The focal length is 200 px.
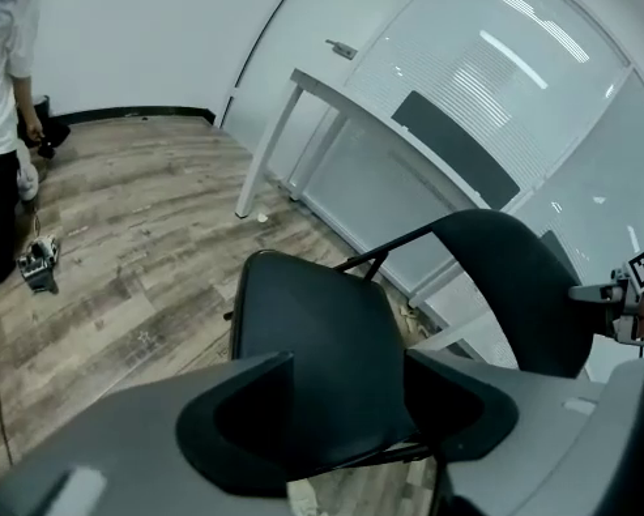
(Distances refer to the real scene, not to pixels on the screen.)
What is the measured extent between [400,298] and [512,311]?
1.045m

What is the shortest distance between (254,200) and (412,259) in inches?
42.82

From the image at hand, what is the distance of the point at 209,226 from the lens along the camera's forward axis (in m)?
0.867

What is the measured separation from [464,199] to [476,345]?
139.7 centimetres

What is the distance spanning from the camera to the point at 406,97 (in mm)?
825

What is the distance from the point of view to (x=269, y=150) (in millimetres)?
786

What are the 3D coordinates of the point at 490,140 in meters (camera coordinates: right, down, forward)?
(0.867, -0.631, 0.722)

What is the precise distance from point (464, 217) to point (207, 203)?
1.104 meters

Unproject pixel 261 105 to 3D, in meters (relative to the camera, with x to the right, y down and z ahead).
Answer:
(-0.494, -1.182, 1.296)

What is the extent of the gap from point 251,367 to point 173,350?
0.650 m

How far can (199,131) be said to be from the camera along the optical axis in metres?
1.340

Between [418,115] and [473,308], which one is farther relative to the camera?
[473,308]

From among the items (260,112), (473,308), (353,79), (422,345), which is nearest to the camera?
(422,345)

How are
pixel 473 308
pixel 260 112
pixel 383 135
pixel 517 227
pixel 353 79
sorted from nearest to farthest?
1. pixel 517 227
2. pixel 383 135
3. pixel 353 79
4. pixel 473 308
5. pixel 260 112

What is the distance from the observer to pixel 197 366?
50.7 cm

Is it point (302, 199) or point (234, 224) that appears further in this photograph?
point (302, 199)

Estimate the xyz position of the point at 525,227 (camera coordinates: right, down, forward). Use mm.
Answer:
(442, -68, 297)

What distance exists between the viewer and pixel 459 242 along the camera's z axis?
0.378 metres

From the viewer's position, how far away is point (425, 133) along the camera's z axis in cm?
86.2

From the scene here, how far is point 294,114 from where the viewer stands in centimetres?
120.5

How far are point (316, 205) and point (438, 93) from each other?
103.9 cm

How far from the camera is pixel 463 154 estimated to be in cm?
81.0

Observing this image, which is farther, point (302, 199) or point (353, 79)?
point (302, 199)
